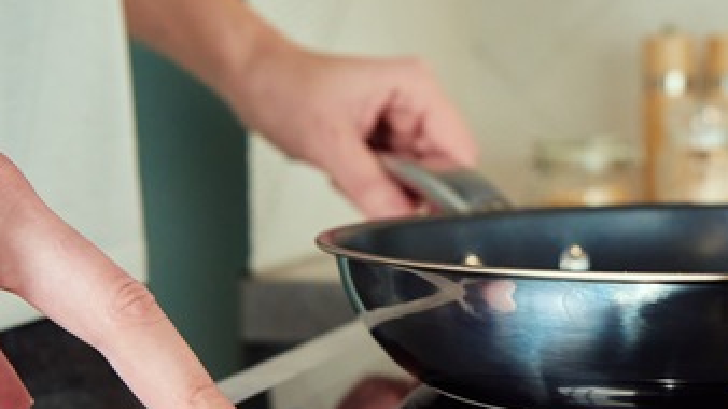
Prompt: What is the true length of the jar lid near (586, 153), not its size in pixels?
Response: 0.07 metres.

